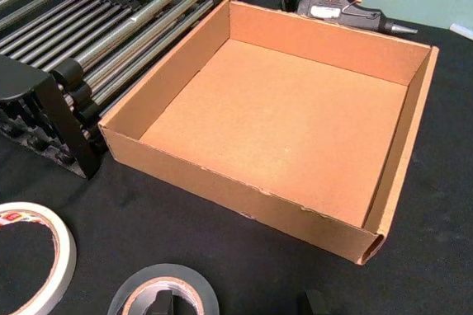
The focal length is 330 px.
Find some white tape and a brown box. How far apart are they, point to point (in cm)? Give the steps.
White tape: pixel (59, 248), depth: about 20.6 cm
Brown box: pixel (234, 185), depth: about 20.4 cm
Difference across the image: about 11.8 cm
Depth difference = 20.6 - 20.4 = 0.2 cm
Total distance = sqrt(difference across the image^2 + depth difference^2) = sqrt(11.8^2 + 0.2^2) = 11.8 cm
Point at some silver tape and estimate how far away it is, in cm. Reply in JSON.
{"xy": [201, 300], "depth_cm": 18.5}
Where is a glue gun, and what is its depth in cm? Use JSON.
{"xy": [350, 12], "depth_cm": 32.8}
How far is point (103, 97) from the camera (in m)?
0.234
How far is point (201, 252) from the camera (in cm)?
21.3
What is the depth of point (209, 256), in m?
0.211
